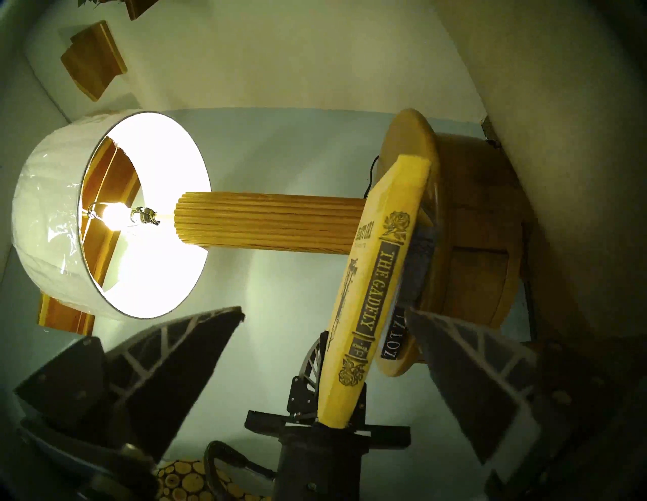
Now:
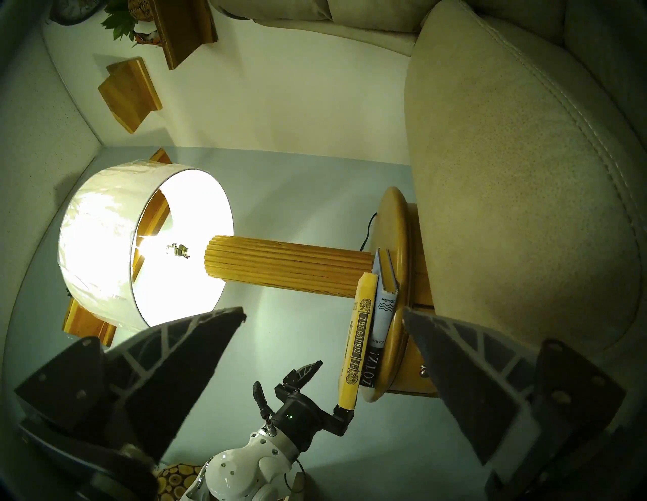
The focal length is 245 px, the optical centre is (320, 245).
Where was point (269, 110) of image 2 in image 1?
[244, 57]
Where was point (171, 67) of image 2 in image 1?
[133, 17]
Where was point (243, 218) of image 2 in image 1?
[223, 179]
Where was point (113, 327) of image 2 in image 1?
[92, 317]
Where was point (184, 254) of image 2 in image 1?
[152, 219]
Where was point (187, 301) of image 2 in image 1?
[165, 277]
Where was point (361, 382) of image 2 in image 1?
[383, 354]
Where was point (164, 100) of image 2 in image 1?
[129, 62]
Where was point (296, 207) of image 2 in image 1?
[282, 165]
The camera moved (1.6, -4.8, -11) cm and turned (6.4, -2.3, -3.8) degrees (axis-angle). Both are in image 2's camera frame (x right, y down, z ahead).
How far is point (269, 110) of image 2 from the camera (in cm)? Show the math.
Match in image 1: (244, 57)
Lens distortion: too large to triangulate
Depth by eye ≈ 115.1 cm
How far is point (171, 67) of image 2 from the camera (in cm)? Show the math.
Match in image 1: (133, 17)
Lens distortion: too large to triangulate
Depth by eye ≈ 75.0 cm
